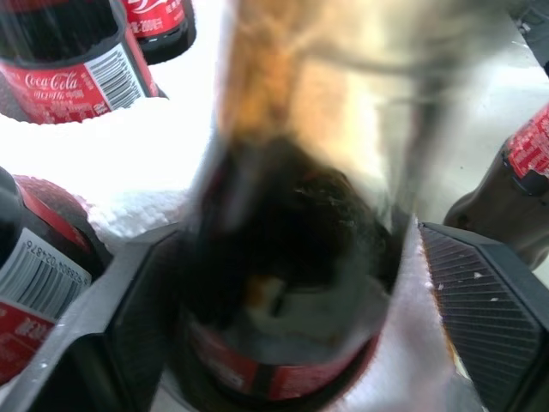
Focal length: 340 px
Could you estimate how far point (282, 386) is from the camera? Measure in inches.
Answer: Approx. 3.2 in.
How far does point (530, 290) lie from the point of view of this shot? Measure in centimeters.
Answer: Approx. 6.3 cm.
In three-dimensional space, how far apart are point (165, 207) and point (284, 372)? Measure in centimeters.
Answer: Approx. 5.3 cm.
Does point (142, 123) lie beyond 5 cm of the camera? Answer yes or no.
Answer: Yes.
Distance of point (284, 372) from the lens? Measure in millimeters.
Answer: Approx. 77 mm.
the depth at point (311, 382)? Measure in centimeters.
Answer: Approx. 8.2 cm.
